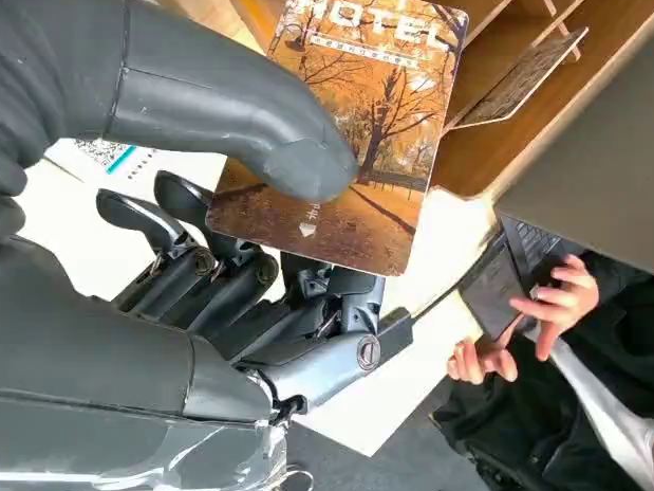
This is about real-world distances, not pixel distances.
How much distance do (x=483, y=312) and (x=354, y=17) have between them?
489 mm

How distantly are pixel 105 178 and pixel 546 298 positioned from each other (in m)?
0.466

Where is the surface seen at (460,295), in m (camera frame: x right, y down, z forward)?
(0.150, 0.056, 0.510)

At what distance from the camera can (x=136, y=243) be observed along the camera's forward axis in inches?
12.07

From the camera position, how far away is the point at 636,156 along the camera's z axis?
400 millimetres

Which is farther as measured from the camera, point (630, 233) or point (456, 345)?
point (456, 345)

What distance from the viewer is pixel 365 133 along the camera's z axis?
12.5 cm

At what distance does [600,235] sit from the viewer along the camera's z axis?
14.67 inches

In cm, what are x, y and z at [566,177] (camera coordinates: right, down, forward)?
(23.1, -6.5, 43.1)

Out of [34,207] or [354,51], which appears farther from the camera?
[34,207]

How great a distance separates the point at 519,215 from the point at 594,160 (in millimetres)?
85

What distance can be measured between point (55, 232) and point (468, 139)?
0.248m

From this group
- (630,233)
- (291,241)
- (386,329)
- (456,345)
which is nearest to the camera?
(291,241)

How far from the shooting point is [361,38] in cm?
12.8

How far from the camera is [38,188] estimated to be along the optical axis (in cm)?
26.4

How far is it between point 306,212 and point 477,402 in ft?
2.677

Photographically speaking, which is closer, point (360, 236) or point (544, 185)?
point (360, 236)

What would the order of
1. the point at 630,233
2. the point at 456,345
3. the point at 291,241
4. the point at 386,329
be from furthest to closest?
the point at 456,345, the point at 386,329, the point at 630,233, the point at 291,241

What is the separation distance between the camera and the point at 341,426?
0.529 m

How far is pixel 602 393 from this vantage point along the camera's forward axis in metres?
0.645

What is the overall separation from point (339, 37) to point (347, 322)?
0.081 meters

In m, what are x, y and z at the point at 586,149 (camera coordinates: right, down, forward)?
(0.254, -0.093, 0.437)

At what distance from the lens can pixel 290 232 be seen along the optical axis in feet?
0.407
